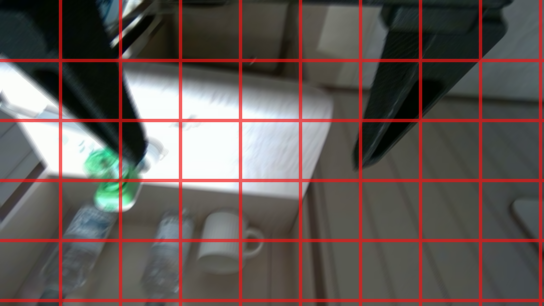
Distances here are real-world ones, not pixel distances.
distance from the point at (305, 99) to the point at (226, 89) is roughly one hundred two millimetres
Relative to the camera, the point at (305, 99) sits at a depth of three hundred fifty-seven millimetres.
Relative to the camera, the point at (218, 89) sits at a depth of three hundred forty-six millimetres.
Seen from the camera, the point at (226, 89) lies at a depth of three hundred forty-seven millimetres.
